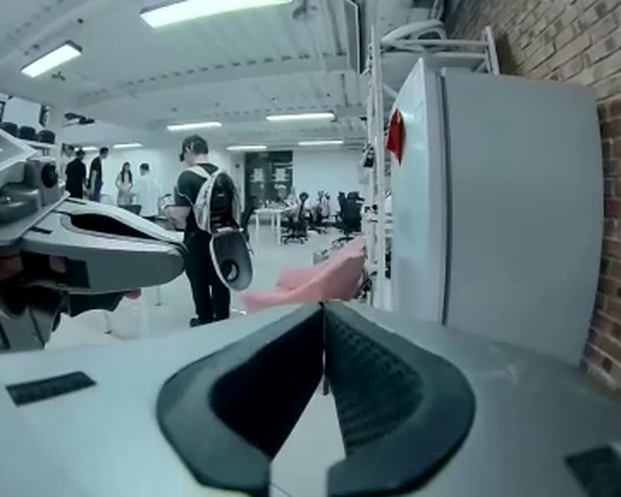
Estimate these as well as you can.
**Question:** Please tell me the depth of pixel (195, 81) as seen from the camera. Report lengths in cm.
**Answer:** 291.0cm

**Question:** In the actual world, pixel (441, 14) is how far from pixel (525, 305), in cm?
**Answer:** 194.9cm

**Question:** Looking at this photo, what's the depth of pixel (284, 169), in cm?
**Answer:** 410.5cm

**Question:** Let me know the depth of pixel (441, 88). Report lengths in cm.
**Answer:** 46.8cm

